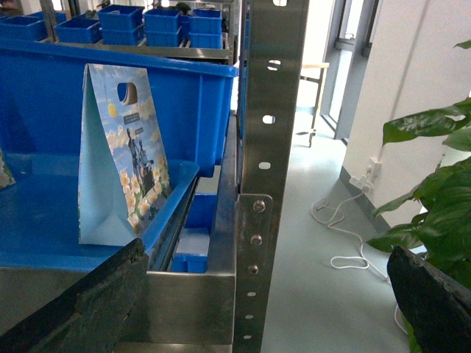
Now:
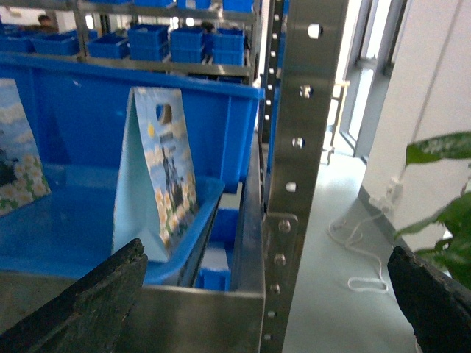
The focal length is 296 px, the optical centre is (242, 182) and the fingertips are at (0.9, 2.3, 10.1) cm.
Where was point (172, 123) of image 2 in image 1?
[137, 103]
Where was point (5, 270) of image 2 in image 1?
out of view
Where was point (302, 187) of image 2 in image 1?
[276, 167]
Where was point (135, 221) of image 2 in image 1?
[102, 207]
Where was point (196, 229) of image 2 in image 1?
[167, 212]
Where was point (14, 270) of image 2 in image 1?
out of view
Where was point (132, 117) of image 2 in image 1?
[89, 95]
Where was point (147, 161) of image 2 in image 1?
[109, 143]
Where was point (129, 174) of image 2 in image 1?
[90, 157]
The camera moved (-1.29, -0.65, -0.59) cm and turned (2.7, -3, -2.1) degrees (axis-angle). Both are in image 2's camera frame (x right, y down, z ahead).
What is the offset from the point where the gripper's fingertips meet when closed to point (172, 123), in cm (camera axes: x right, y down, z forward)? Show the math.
In image 1: (137, 103)
Lens distortion: small
Corrected for the turn = (137, 103) rotated by (-2.7, 3, 2.1) degrees = (158, 116)
Parallax in x = 158 - 172 = -14 px
Pixels from centre = 158 - 242 = -84 px
Depth = (focal length * move right - pixels from centre * move ahead) / parallax = (296 * (-1.29) - (-84) * (-0.59)) / (-14) = (-381.84 - 49.56) / (-14) = -431.4 / (-14) = 30.8 cm
Right of the camera = (x - centre x) * depth / focal length = (172 - 242) * 30.8 / 296 = -7.3 cm
Down from the camera = (y - centre y) * depth / focal length = (123 - 182) * 30.8 / 296 = -6.1 cm
Offset = (right, down, depth) - fingertips = (-7.3, -6.1, 30.8) - (0.9, 2.3, 10.1) = (-8.2, -8.4, 20.7) cm
If I closed now, would that point be between the fingertips? no
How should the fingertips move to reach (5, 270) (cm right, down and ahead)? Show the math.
In image 1: out of view, so can't triangulate
Estimated depth ~ 21.2 cm
Right of the camera ~ -17.2 cm
Down from the camera ~ 6.4 cm
Offset = (right, down, depth) - fingertips = (-17.2, 6.4, 21.2) - (0.9, 2.3, 10.1) = (-18.1, 4.1, 11.1) cm
If I closed now, would that point be between the fingertips? no
